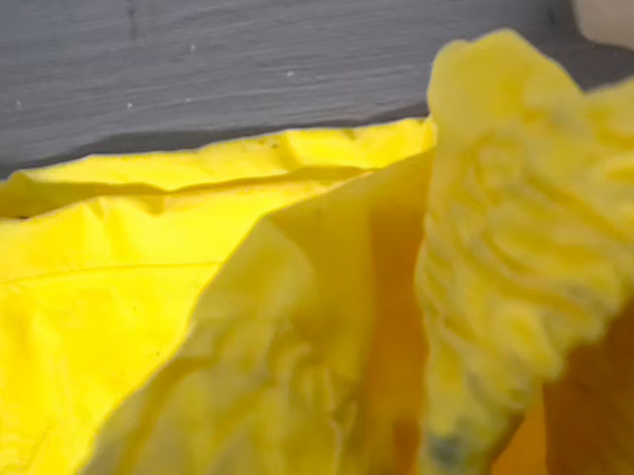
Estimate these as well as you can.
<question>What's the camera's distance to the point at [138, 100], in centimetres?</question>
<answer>36.3 cm</answer>
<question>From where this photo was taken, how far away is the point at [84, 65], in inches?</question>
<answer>14.8 in</answer>
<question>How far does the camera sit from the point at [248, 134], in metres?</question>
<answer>0.339 m</answer>
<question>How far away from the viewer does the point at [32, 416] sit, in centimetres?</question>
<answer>37.1 cm</answer>
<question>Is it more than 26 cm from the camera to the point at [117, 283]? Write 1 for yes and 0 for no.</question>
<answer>1</answer>
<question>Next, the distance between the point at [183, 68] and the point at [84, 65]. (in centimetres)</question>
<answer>5.7 cm</answer>
